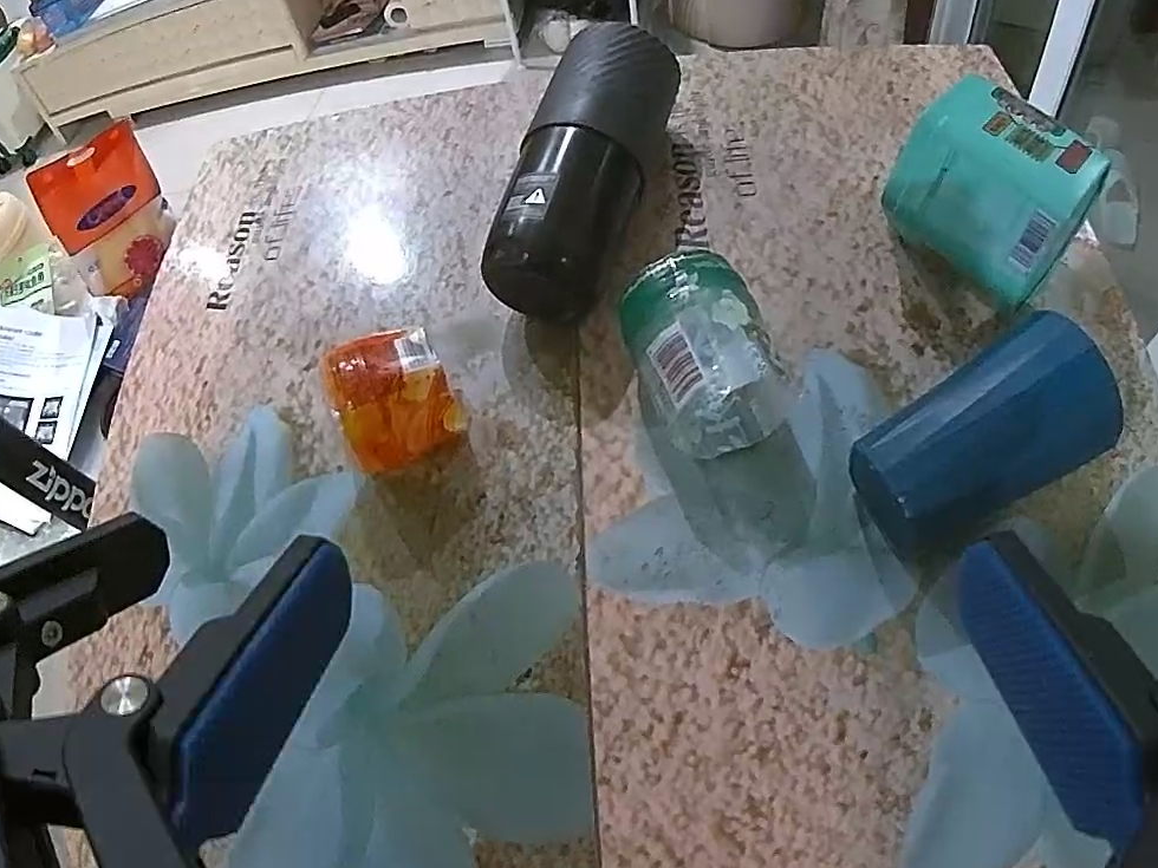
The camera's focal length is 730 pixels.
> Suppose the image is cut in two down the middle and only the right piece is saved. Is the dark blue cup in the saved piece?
Yes.
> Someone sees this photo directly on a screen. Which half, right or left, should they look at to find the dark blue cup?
Right.
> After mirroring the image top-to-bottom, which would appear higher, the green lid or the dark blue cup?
The dark blue cup.
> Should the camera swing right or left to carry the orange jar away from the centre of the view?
Right.
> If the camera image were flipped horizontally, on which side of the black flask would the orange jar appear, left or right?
Right.
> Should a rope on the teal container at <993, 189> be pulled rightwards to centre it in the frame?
No.
